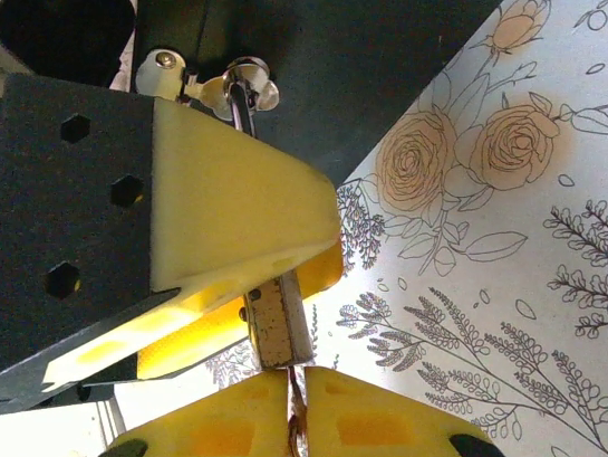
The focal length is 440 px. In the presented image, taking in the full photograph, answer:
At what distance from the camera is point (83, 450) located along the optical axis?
67.9cm

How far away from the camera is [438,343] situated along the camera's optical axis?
147 millimetres

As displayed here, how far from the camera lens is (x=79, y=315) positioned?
0.065 metres

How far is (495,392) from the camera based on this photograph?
0.128 metres

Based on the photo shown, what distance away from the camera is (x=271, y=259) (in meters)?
0.077

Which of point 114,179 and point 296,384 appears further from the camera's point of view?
point 296,384

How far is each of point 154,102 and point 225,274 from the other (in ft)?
0.108

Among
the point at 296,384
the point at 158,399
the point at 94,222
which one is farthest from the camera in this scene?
the point at 158,399

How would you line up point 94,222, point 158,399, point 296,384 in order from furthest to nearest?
point 158,399, point 296,384, point 94,222

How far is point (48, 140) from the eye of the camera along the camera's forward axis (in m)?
0.075

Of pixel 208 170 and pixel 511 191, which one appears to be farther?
pixel 511 191

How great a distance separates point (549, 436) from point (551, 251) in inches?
1.89

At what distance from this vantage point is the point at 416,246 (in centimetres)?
16.1

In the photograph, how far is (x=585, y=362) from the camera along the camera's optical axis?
0.109 meters

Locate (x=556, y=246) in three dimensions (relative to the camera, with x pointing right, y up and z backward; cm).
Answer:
(6.8, -0.5, -11.9)

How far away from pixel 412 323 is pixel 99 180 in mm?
120

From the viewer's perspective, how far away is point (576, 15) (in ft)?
0.399

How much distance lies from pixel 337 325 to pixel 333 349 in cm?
1.1

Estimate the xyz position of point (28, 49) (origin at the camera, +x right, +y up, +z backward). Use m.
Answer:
(-0.072, 0.047, -0.110)

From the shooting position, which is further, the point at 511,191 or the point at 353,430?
the point at 511,191

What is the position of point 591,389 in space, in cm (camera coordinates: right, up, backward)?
(7.0, -3.9, -10.8)

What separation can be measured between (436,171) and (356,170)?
4.6cm
